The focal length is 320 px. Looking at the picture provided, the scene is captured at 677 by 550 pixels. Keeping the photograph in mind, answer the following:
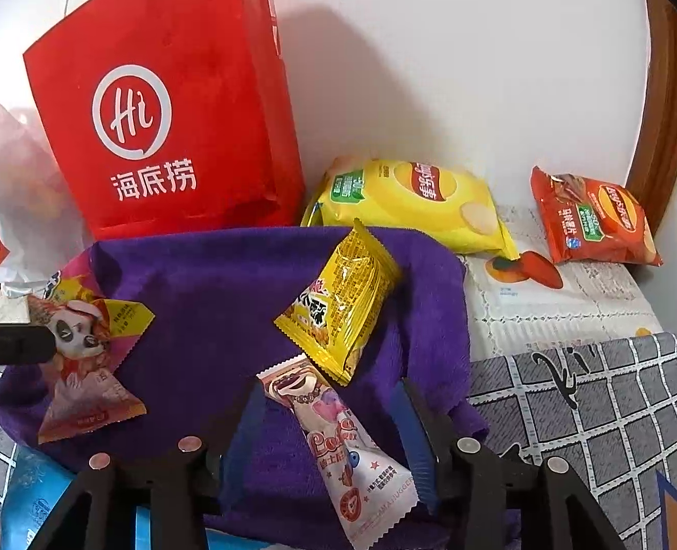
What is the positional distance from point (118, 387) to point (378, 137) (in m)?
0.323

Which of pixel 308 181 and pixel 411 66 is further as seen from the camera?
pixel 308 181

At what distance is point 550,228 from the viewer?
0.270 metres

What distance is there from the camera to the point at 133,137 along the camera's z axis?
197 mm

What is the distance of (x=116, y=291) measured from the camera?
0.822 feet

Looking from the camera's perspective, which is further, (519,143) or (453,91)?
(519,143)

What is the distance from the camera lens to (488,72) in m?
0.255

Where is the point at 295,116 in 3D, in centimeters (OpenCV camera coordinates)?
(-4.4, -16.7, 30.1)

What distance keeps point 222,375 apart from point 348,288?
9.7 cm

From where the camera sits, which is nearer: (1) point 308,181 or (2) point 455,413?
(2) point 455,413

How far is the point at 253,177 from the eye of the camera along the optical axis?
222 mm

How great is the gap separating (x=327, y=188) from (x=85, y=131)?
9.05 inches

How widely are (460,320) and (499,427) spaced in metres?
0.068

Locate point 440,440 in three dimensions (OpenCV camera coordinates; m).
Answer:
(0.029, 0.045, 0.074)

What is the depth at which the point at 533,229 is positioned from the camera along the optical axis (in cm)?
30.5

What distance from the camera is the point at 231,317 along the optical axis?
22.0cm

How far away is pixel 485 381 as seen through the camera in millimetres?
168

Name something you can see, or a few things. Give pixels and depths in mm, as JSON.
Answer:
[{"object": "purple towel", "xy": [200, 304], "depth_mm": 232}, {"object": "red chips bag", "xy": [589, 222], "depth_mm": 249}, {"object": "long pink-and-white snack bar", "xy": [354, 462], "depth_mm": 102}, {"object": "small yellow pack", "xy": [344, 304], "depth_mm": 177}, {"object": "pink panda snack pack", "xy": [83, 365], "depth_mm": 129}, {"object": "yellow chips bag", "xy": [415, 201], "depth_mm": 259}]
